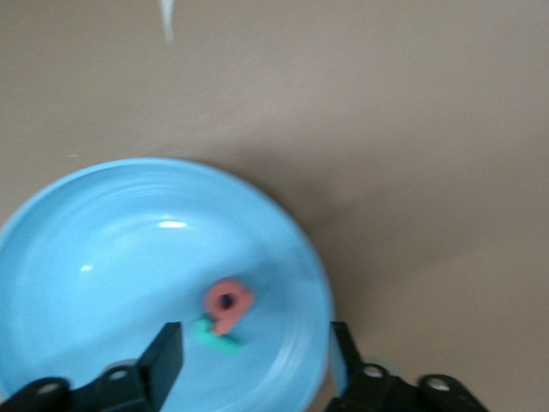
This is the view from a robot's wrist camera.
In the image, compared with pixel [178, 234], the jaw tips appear lower.
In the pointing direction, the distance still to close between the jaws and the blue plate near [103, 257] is 1.6in.
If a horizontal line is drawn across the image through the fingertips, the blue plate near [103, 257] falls above it.
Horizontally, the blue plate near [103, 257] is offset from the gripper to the left.
